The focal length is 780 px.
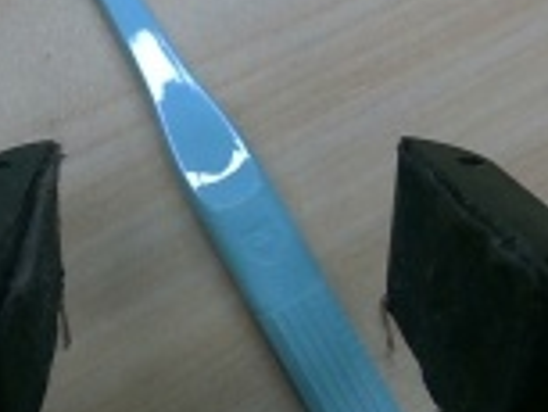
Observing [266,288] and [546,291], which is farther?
[266,288]

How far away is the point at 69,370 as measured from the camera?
0.401ft

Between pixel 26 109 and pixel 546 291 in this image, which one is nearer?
pixel 546 291

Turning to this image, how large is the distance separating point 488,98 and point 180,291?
0.204ft

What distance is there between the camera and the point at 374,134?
134mm

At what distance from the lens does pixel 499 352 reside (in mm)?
80

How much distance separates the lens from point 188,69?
0.124 meters

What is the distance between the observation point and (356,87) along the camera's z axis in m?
0.133

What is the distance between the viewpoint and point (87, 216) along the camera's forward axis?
0.404 feet

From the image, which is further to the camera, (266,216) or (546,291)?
(266,216)

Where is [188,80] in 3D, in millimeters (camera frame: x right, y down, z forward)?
(-14, -20, 123)

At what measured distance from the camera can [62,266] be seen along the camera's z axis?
0.122 m

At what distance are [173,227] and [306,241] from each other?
22 millimetres

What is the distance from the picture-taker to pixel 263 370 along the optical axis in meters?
0.129

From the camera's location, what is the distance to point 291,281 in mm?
125

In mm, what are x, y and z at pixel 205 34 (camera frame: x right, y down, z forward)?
(-12, -29, 128)

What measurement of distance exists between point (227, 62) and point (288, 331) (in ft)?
0.146

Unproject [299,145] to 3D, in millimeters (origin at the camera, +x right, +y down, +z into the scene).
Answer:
(4, -10, 131)

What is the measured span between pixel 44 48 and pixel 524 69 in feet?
0.269

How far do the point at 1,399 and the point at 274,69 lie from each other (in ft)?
0.252
